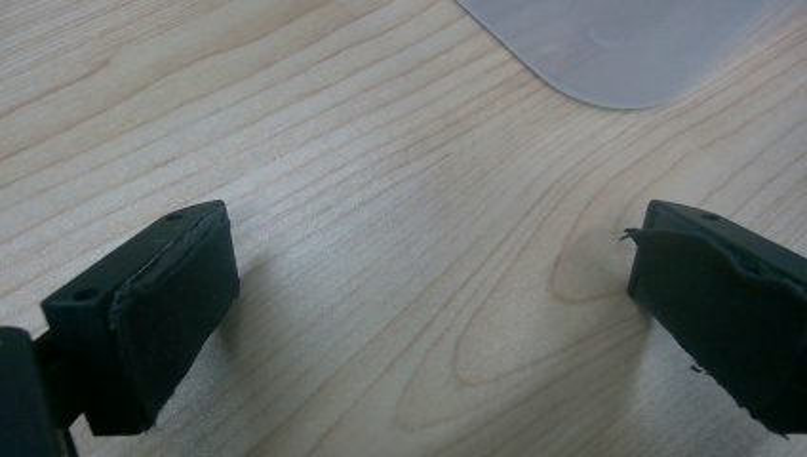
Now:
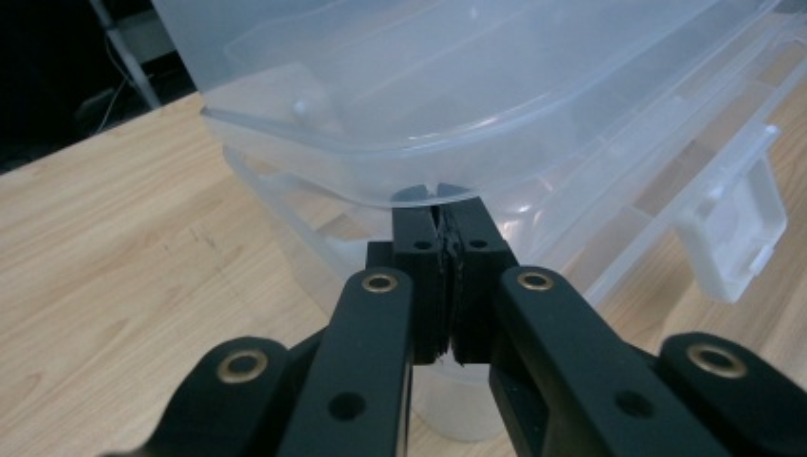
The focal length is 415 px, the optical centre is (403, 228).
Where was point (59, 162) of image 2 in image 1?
out of view
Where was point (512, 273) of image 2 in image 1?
on the gripper
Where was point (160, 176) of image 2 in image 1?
out of view
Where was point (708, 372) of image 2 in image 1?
on the gripper
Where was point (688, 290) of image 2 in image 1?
out of view
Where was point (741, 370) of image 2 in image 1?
on the gripper
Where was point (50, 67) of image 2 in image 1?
out of view
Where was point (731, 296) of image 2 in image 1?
out of view
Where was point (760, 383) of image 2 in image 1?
on the gripper
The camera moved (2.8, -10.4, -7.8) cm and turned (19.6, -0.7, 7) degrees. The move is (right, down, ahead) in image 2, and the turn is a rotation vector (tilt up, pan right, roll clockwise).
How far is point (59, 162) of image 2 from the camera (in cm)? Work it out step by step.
In image 1: out of view, so can't triangulate
Depth: about 38.0 cm
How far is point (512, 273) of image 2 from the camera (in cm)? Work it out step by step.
In image 1: it moves with the camera, so can't triangulate
Depth: about 8.1 cm
